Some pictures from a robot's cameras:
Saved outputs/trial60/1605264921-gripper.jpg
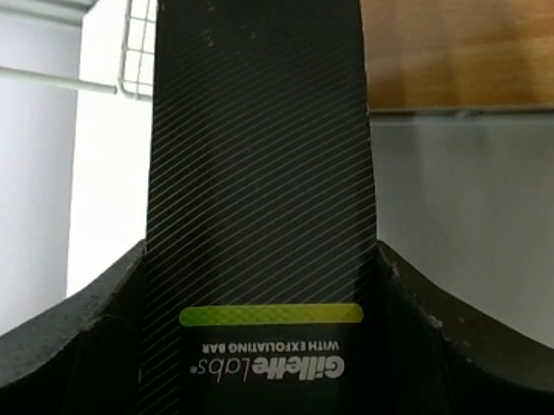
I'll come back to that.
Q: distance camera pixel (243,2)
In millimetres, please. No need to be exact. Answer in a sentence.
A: It's roughly 150 mm from the lens.
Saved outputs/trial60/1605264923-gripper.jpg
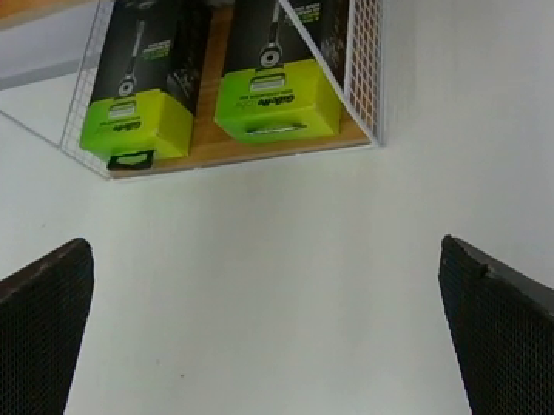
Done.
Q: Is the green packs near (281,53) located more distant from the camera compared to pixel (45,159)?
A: no
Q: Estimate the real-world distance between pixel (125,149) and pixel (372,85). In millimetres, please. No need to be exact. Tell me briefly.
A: Straight line: 241 mm.
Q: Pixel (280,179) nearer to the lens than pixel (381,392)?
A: no
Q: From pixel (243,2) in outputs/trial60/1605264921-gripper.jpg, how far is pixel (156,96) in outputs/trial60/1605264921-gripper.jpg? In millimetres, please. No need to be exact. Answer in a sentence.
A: My estimate is 34 mm.
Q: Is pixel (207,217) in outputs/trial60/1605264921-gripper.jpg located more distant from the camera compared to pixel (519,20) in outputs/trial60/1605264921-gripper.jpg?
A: no
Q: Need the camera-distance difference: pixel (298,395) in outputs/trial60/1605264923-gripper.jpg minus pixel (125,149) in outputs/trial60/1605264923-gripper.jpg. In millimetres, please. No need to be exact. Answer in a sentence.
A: My estimate is -105 mm.
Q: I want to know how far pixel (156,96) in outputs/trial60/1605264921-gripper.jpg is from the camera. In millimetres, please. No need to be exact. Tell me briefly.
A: 142 mm or so.
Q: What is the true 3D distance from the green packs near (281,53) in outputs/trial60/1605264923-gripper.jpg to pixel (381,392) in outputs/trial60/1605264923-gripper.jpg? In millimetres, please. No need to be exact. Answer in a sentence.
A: It comes to 286 mm.
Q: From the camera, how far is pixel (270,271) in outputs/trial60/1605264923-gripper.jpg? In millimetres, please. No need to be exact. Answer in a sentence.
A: The camera is 522 mm from pixel (270,271) in outputs/trial60/1605264923-gripper.jpg.
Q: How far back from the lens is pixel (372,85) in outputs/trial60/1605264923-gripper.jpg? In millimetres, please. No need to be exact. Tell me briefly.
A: 525 mm.
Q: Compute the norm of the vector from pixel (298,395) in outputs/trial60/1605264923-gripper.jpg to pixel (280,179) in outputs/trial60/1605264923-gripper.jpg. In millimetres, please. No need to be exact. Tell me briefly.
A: Just about 188 mm.
